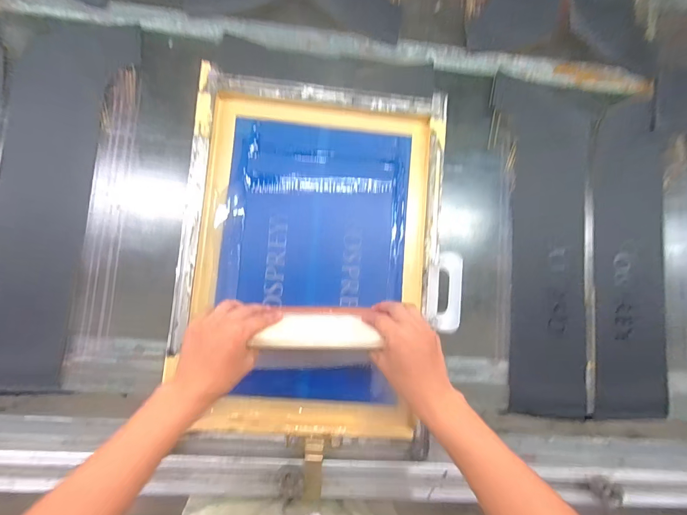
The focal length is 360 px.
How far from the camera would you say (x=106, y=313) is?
0.549 meters

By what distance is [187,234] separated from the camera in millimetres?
547

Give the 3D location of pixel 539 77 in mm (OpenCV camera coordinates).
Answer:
(352, -324, 650)

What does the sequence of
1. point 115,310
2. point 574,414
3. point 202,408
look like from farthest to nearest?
point 574,414, point 115,310, point 202,408

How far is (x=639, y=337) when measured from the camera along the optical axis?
24.56 inches

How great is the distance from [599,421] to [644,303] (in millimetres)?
229

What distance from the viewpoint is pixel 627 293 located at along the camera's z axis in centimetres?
62.2

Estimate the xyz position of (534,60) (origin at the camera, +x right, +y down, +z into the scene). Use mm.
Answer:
(343, -353, 651)

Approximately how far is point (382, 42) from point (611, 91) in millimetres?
417

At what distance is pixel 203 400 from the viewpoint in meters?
0.398

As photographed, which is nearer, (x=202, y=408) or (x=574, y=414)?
(x=202, y=408)

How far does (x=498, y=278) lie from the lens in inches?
24.17

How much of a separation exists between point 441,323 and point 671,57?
0.645 meters

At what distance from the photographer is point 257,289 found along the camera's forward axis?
22.48 inches

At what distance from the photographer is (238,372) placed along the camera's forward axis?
1.419ft

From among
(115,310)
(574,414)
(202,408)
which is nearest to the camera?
(202,408)

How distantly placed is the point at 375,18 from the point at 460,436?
652 mm

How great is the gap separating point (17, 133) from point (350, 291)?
564mm

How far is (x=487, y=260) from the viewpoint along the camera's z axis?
0.617 meters

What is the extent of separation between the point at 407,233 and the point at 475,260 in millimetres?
128

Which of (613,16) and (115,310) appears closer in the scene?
(115,310)

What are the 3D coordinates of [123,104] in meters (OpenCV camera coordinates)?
(-0.348, -0.243, 0.573)
